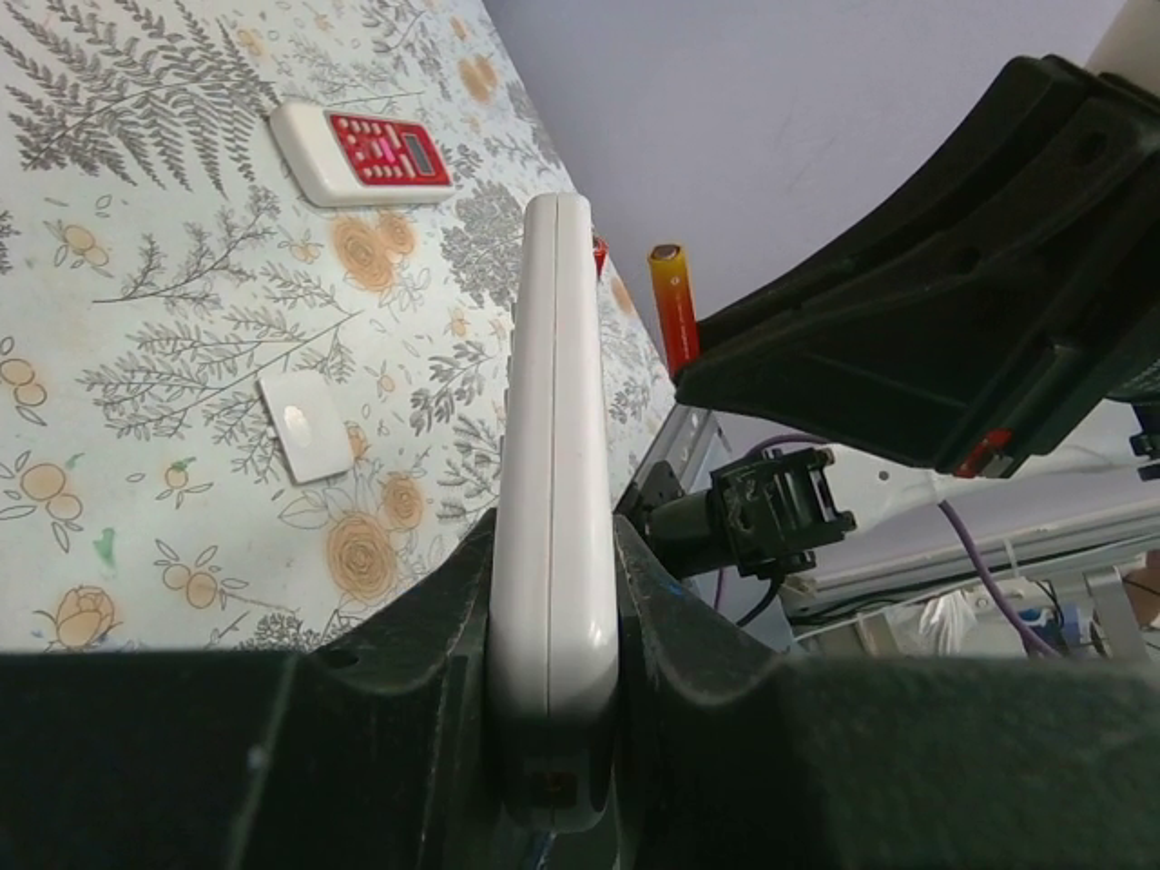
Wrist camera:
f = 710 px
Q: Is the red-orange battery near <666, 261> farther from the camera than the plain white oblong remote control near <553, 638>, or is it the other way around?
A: the red-orange battery
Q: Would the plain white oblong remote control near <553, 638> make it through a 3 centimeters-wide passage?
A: yep
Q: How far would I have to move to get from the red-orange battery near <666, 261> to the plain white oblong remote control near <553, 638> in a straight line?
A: approximately 5.1 inches
